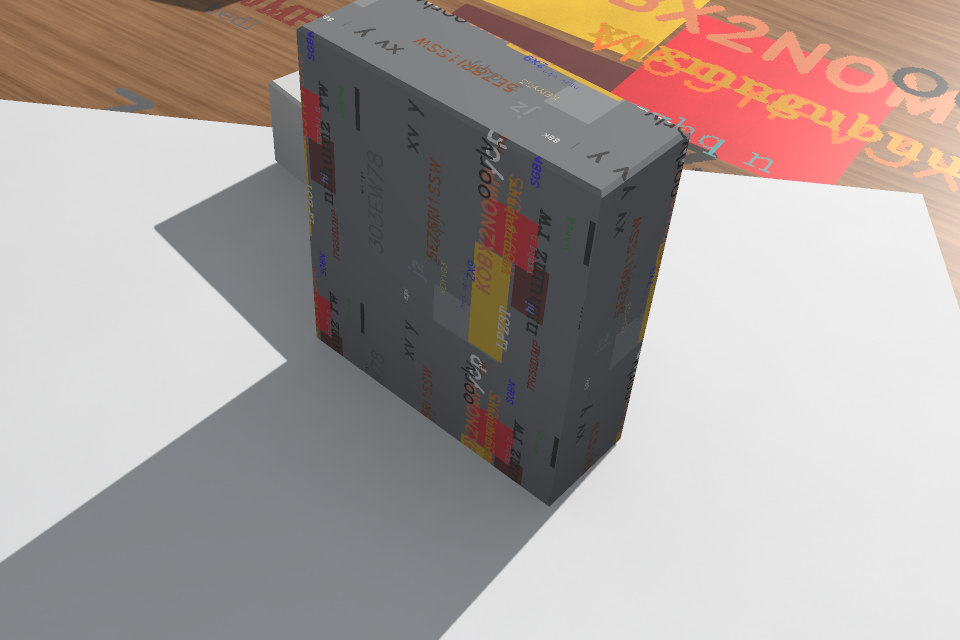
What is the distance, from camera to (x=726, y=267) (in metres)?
0.291

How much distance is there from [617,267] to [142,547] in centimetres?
11.0

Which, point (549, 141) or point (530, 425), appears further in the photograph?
point (530, 425)

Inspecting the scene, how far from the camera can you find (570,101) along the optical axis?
19.1 cm

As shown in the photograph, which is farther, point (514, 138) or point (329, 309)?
point (329, 309)

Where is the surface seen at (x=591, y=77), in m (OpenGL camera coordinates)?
(0.037, 0.080, -0.359)

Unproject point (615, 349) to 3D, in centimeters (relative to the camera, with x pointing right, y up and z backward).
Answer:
(2.6, -0.6, -21.3)

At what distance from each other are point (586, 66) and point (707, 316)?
12.2 centimetres

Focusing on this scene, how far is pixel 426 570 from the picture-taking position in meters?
0.219

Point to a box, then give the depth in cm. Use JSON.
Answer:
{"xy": [482, 231], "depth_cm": 19.8}

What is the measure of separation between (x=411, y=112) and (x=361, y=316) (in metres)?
0.062

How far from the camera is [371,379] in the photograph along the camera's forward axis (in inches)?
10.03

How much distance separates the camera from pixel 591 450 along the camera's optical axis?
0.233m

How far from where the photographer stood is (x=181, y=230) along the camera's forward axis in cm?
28.9

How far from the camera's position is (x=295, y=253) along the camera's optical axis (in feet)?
0.935

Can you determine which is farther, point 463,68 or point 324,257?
point 324,257

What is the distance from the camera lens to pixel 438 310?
221 millimetres

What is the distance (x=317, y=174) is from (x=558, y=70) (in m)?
0.057
